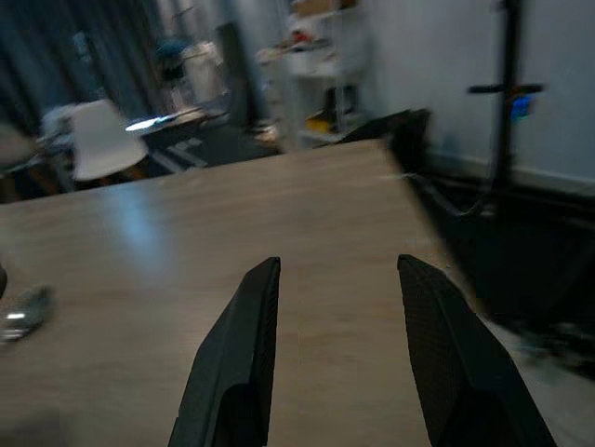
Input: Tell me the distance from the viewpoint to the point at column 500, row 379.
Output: 6.6 centimeters
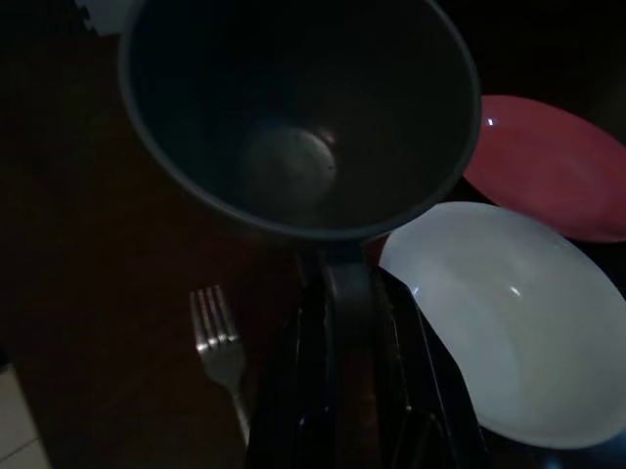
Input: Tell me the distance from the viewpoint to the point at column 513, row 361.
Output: 25.7 centimeters
